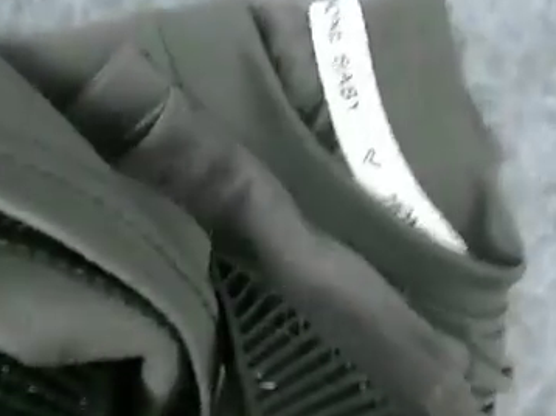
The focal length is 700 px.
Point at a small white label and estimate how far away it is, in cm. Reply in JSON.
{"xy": [339, 38], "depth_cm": 13.9}
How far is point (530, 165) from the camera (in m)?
0.165
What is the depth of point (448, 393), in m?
0.147
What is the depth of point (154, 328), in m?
0.100
